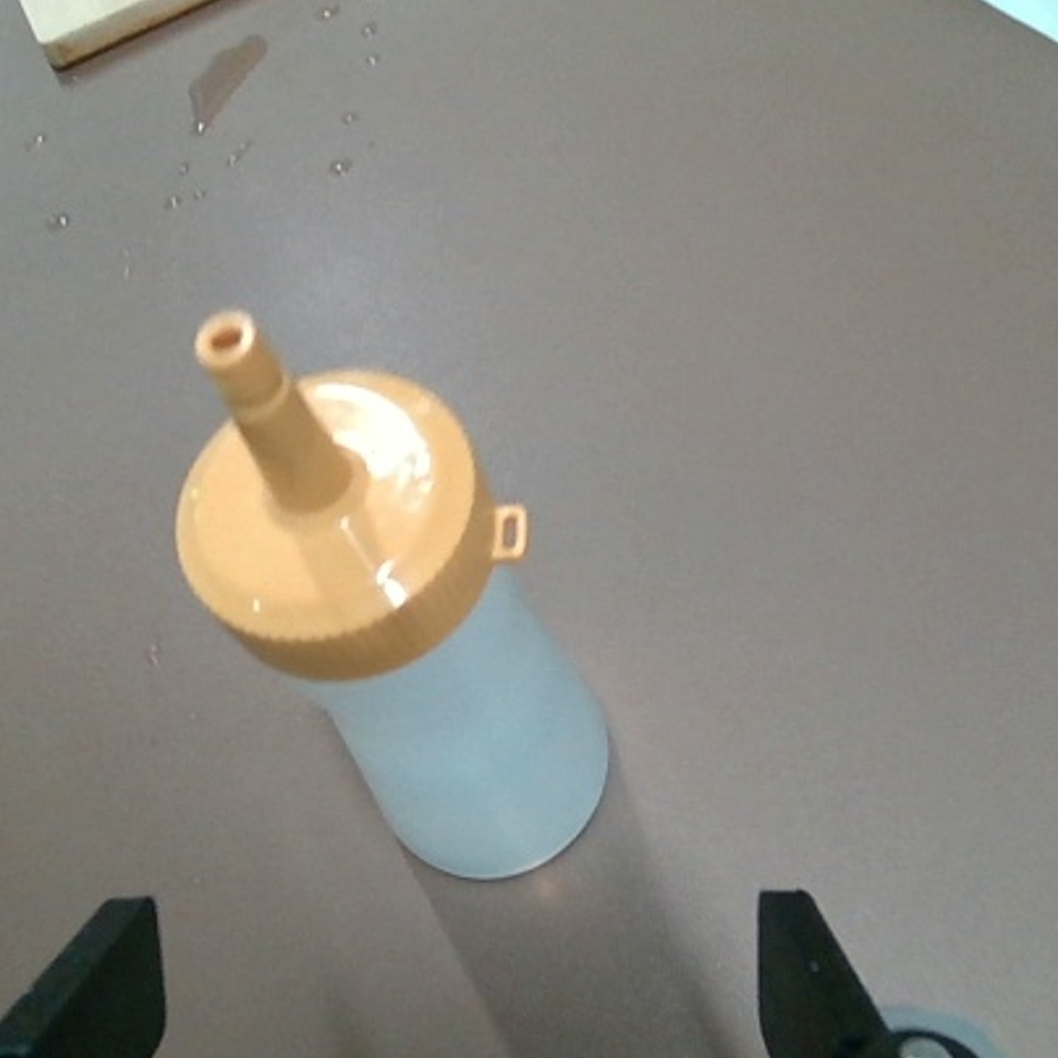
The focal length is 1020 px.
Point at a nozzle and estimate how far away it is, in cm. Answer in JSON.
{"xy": [305, 467], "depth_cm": 15.8}
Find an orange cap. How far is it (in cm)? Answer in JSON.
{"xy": [341, 527], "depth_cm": 16.4}
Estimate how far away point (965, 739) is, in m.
0.287
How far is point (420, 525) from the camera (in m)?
0.165
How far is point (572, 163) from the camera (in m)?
0.423
